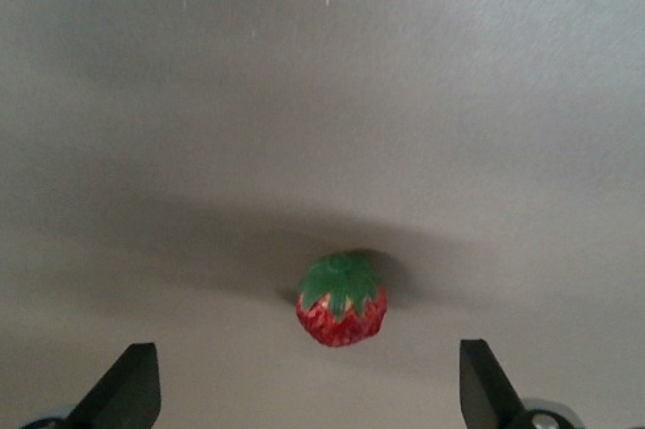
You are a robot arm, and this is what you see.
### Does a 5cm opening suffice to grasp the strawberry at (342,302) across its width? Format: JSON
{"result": true}

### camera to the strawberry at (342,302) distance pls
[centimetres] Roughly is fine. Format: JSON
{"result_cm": 17}

